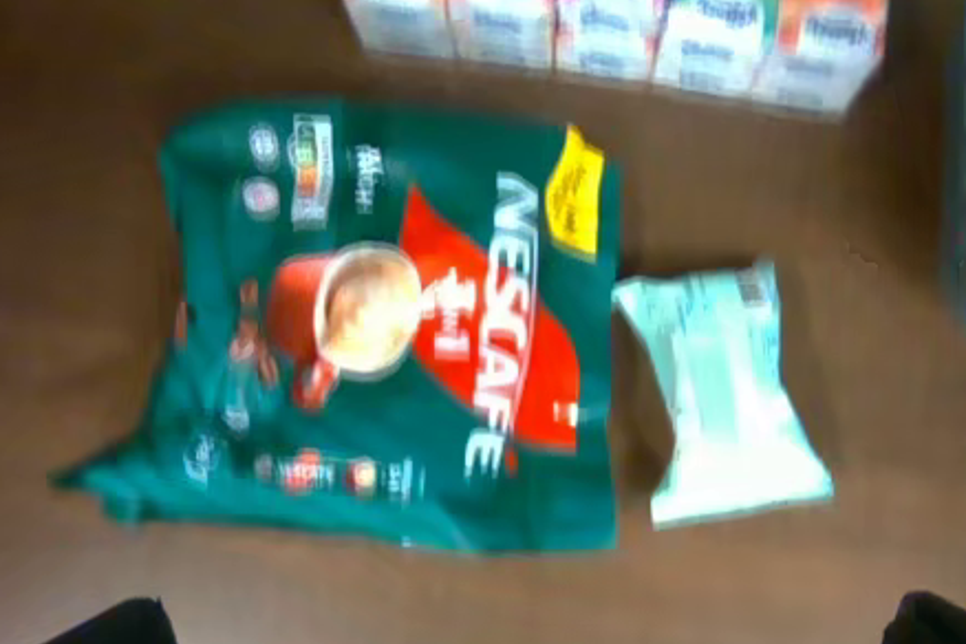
Operator: Are both of these false from the camera's view: 'the green packet at <704, 316> is right of the gripper' and 'the gripper is left of the green packet at <704, 316>'?
Robot: no
Operator: With x increasing rightward, is the step dx from the green packet at <704, 316> to the image centre positive?
Robot: no
